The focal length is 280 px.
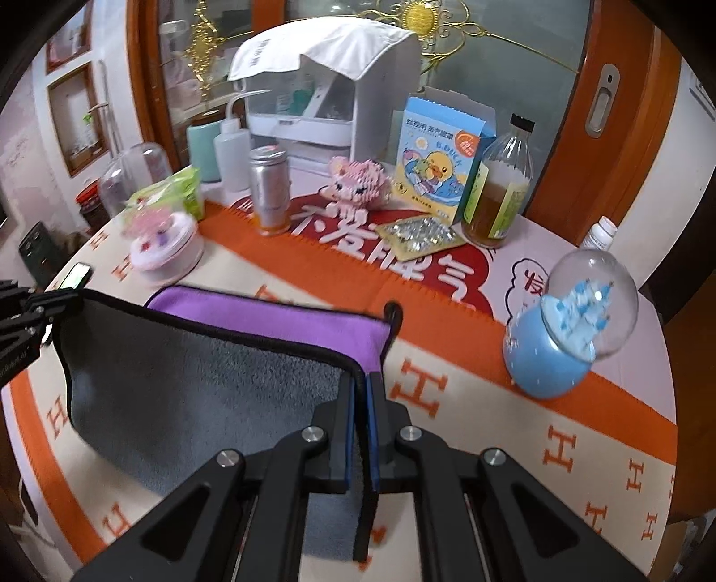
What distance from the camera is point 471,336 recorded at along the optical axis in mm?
276

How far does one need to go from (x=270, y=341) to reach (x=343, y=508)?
117 mm

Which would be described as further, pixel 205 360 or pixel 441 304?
pixel 441 304

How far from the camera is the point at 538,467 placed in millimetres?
190

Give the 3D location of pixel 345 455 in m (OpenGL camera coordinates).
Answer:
(-0.004, -0.043, -0.072)

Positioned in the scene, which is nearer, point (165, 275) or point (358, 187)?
point (165, 275)

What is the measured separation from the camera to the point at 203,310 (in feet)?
0.861

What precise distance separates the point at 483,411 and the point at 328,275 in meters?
0.220

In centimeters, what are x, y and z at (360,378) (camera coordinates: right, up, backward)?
(0.1, -3.3, -12.5)

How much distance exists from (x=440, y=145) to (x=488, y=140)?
69 millimetres

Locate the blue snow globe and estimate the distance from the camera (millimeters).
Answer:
[568, 322], 188 millimeters

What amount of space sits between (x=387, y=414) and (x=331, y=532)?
0.397ft

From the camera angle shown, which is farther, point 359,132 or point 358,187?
point 359,132

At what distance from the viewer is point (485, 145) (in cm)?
28.9

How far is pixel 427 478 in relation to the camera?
0.058 meters

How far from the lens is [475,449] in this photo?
20.5 cm

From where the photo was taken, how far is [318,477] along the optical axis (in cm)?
6.4

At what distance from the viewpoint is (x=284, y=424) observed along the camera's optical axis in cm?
13.2
